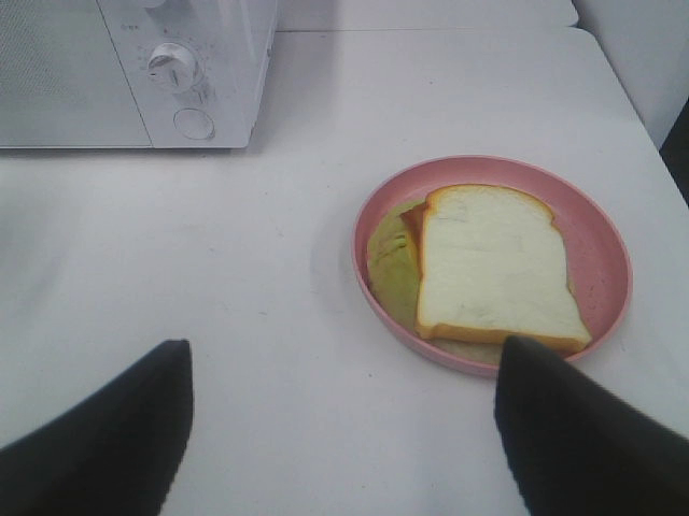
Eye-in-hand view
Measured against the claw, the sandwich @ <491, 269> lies right.
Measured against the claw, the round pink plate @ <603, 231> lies right.
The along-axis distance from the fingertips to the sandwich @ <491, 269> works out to 24.0 centimeters.
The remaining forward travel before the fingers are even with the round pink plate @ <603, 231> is 30.0 centimeters.
